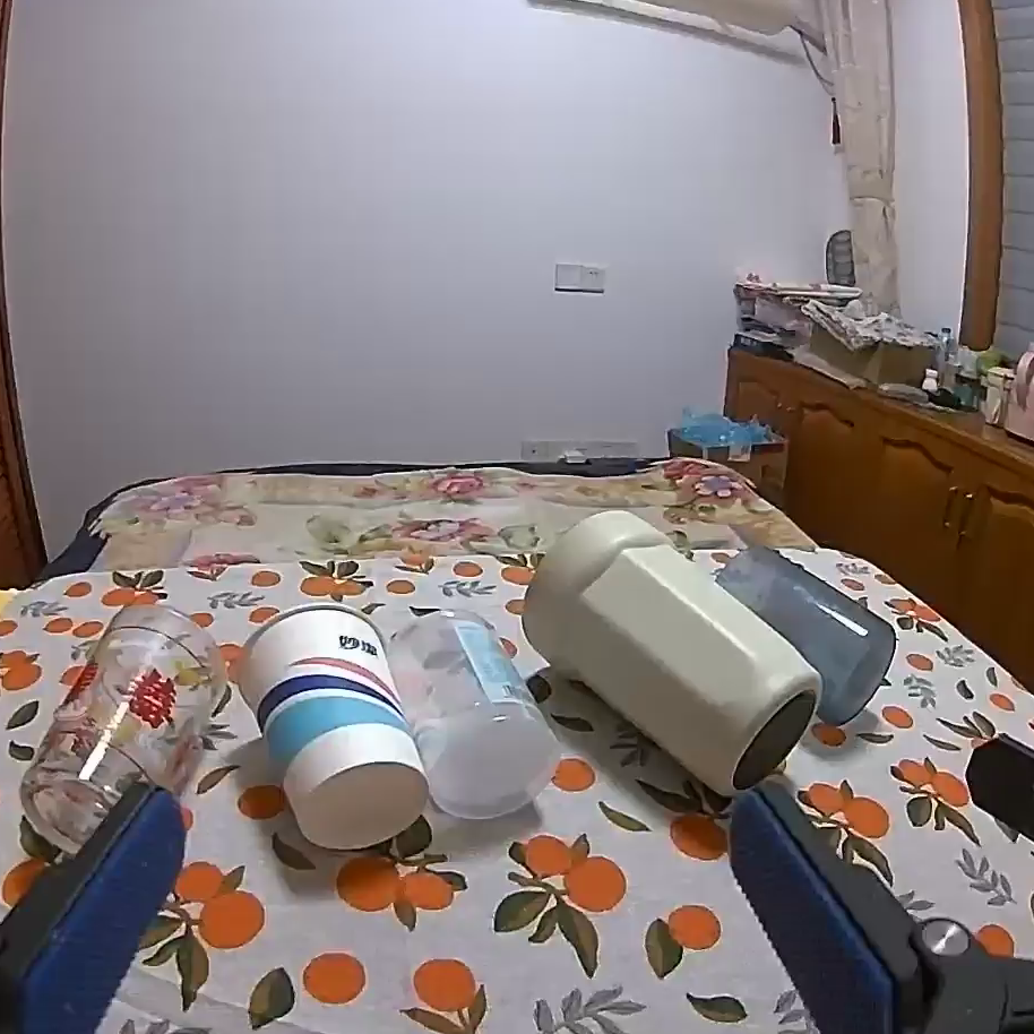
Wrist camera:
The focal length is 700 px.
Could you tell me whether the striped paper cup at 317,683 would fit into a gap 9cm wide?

yes

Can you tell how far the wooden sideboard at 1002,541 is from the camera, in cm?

117.6cm

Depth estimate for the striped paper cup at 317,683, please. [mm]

260mm

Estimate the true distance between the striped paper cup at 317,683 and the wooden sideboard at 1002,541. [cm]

155.0cm

